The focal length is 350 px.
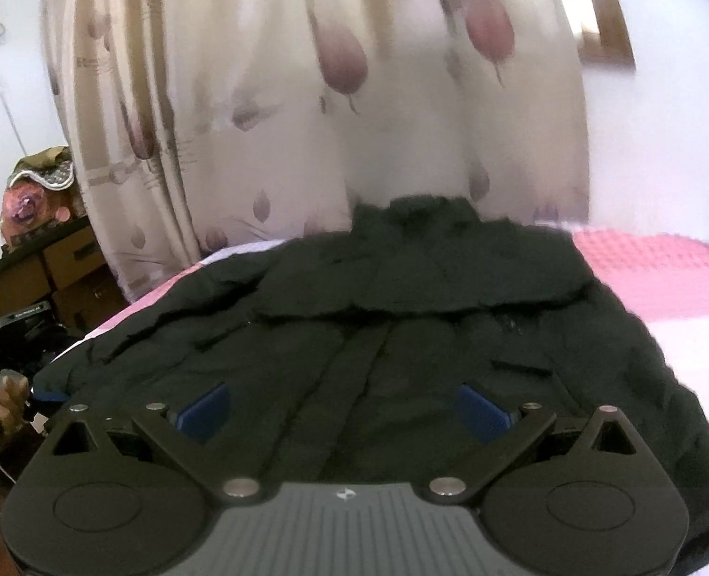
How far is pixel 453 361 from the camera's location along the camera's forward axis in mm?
283

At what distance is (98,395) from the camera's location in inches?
12.25

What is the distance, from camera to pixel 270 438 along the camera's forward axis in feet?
0.740

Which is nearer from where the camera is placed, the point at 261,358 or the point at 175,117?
the point at 261,358

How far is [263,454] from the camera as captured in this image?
0.696 feet

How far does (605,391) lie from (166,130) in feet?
3.138

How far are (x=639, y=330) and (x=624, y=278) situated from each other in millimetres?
197

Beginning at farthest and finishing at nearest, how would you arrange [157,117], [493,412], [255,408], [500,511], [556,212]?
[157,117]
[556,212]
[255,408]
[493,412]
[500,511]

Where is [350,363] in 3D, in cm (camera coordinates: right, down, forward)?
(-0.3, 6.6, 30.3)

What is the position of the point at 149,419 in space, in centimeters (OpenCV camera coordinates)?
(-5.2, 3.3, 7.4)

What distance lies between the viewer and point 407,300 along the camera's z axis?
0.366 m

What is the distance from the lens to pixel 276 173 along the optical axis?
2.525ft

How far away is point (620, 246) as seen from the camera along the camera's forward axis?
0.466m

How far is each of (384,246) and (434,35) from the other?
15.44 inches

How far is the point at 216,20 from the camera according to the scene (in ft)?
1.927

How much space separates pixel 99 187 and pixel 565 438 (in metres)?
1.236

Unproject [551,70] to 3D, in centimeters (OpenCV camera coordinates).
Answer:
(33.4, -37.4, 44.1)

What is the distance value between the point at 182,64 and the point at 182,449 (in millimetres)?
882

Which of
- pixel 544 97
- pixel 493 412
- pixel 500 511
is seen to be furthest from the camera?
pixel 544 97

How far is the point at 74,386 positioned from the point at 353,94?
2.146 ft

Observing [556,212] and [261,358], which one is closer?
[261,358]

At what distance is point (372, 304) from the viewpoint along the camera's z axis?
363mm

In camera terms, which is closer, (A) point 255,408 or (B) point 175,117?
(A) point 255,408
